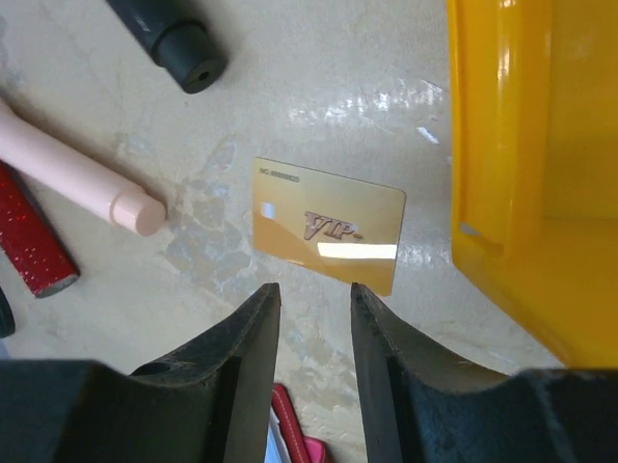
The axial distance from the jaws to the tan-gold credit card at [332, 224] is 2.1 inches.
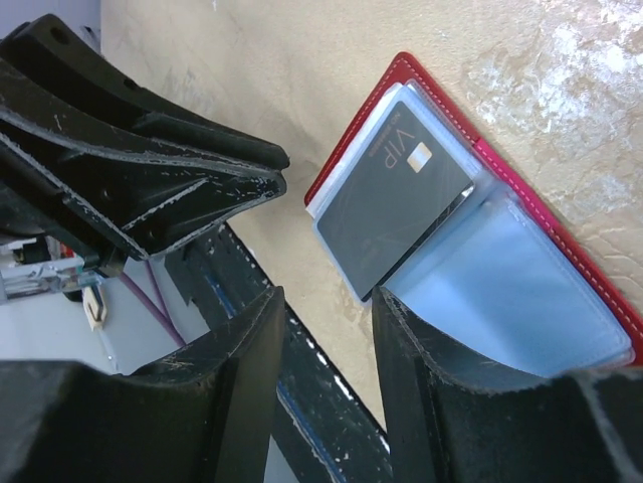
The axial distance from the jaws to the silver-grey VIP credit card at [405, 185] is 2.0 inches.
